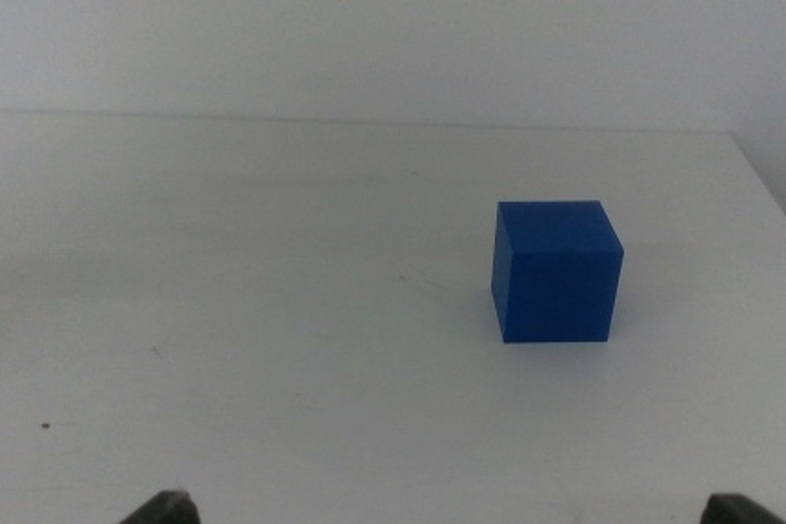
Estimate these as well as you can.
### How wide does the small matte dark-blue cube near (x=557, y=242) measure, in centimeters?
roughly 6 cm

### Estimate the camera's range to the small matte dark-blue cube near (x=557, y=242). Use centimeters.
Its depth is about 38 cm.

